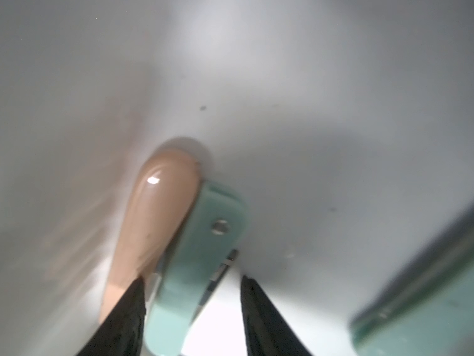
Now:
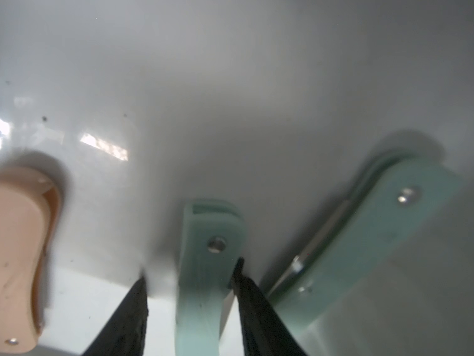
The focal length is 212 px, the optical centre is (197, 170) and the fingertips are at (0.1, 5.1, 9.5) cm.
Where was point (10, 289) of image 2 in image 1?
[142, 261]
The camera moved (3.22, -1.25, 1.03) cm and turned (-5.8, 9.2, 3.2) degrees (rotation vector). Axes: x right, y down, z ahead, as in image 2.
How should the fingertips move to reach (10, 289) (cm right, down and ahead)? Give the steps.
Match in image 1: (142, 261)
Lens distortion: small
Without the rotation = (142, 261) rotated by (5.8, -9.2, -3.2) degrees = (112, 245)
Parallax in x = 112 − 10 = 102 px
Pixels from centre = 112 − 197 = -85 px
Depth = (focal length × move right − pixels from centre × move ahead) / parallax = (212 × 3.22 − (-85) × 1.03) / 102 = (682.64 − (-87.55)) / 102 = 770.19 / 102 = 7.6 cm
Right of the camera ≈ -6.7 cm
Down from the camera ≈ 4.0 cm
Offset = (right, down, depth) − fingertips = (-6.7, 4.0, 7.6) − (0.1, 5.1, 9.5) = (-6.8, -1.1, -1.9) cm
Would closing now pinch that exact spot? no
